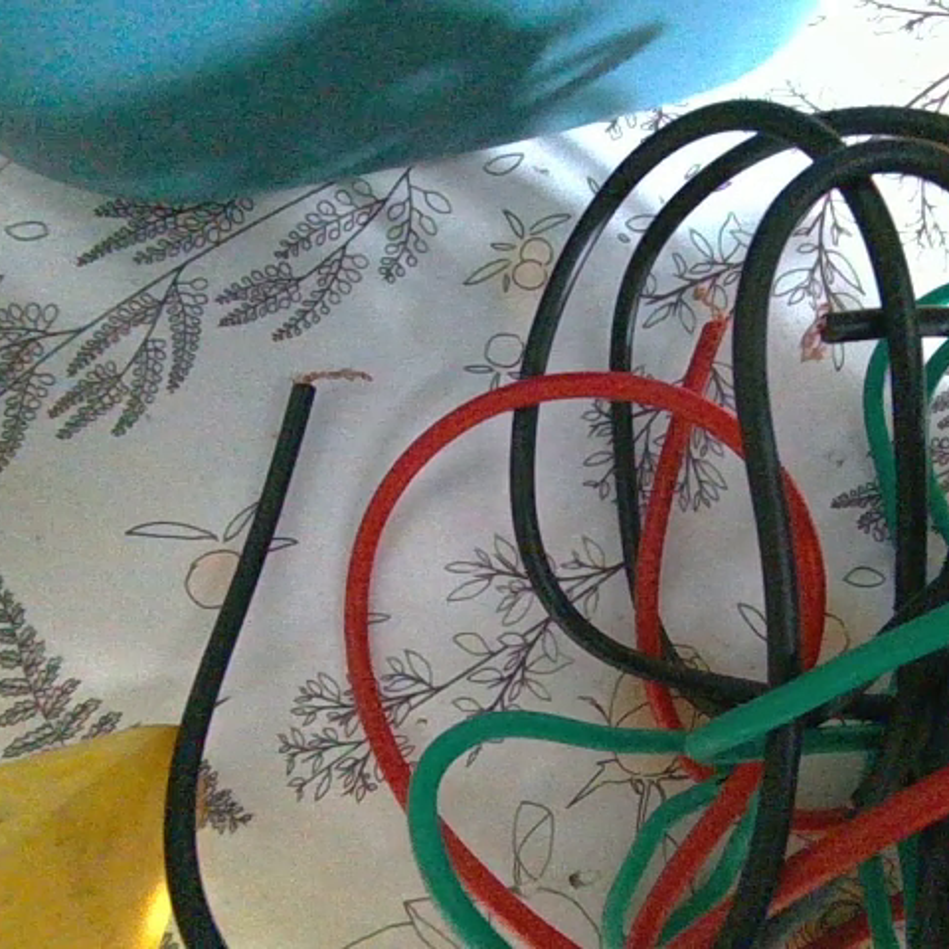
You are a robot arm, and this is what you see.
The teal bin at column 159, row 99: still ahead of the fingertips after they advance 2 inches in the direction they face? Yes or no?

No.

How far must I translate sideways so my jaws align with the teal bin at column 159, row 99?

Left: 1.7 inches.

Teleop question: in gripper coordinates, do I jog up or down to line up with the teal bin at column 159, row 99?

Up.

